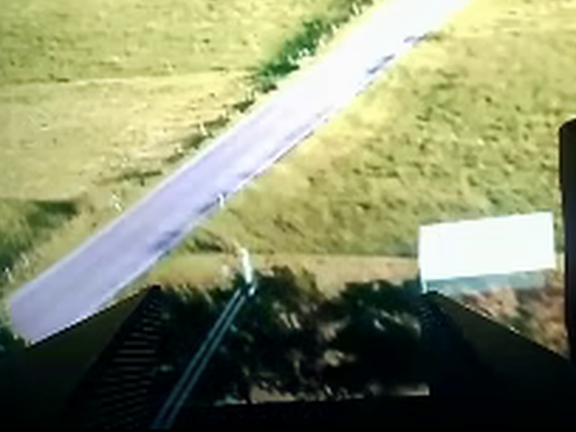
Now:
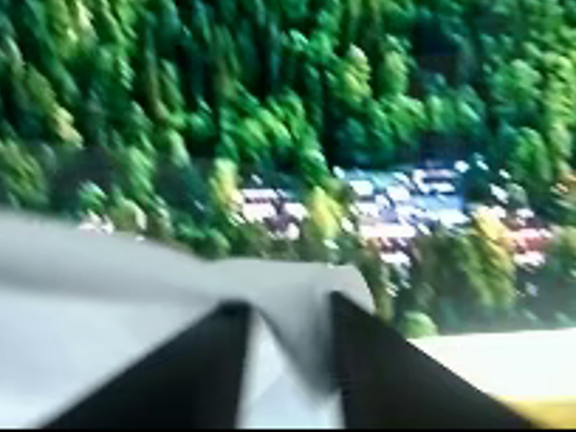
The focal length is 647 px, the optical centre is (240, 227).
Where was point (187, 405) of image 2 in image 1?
on the gripper
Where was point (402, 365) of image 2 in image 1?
on the gripper
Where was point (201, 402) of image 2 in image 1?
on the gripper
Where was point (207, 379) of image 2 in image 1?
on the gripper
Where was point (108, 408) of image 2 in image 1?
on the gripper
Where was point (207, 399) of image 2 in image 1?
on the gripper
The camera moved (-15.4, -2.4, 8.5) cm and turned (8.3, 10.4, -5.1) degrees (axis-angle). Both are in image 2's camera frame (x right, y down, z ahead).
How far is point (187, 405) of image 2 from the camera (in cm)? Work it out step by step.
In image 1: it moves with the camera, so can't triangulate
Estimated depth: about 11.3 cm
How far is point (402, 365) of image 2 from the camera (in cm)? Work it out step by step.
In image 1: it moves with the camera, so can't triangulate
Estimated depth: about 12.6 cm
